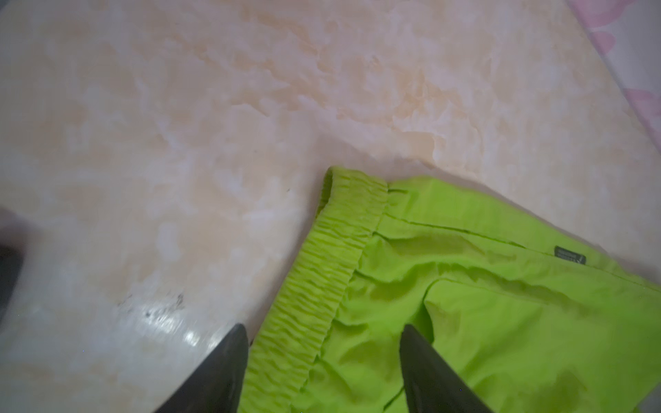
Could you figure out which of the spot at pixel column 267, row 299 and the spot at pixel column 468, row 237 is farther away? the spot at pixel column 468, row 237
How much distance separates the camera from the spot at pixel column 89, row 317? No need to be exact. Spell it out. fifteen centimetres
Okay, the spot at pixel column 133, row 193 versus the spot at pixel column 415, row 18: which one's closer to the camera? the spot at pixel column 133, row 193
Checking: how far is the spot at pixel column 128, row 375 from the spot at pixel column 276, row 373? No need to be exact. Spell it out. ten centimetres
